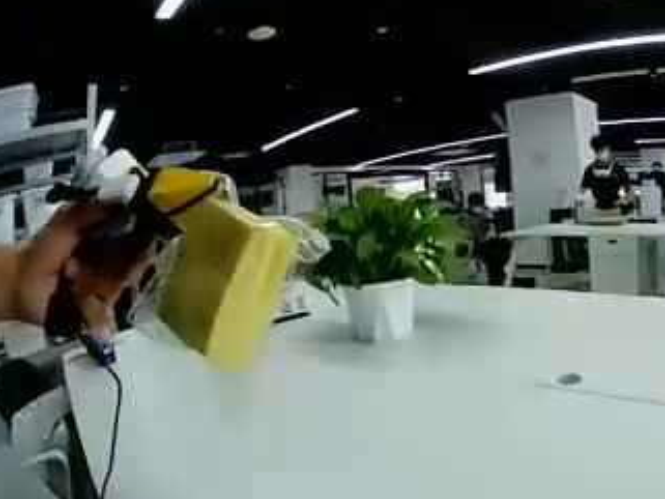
depth of the white tabletop at [659, 485]	27 centimeters
the spot at pixel [599, 5]/the spot at pixel [295, 361] closer to camera	the spot at pixel [295, 361]
the spot at pixel [303, 185] depth (from camera)	621 centimeters
the spot at pixel [547, 313] camera range	90 centimeters
the spot at pixel [628, 261] depth estimate	263 centimeters
estimated 3D distance, the spot at pixel [628, 261] to the white tabletop at [659, 485]	299 centimeters
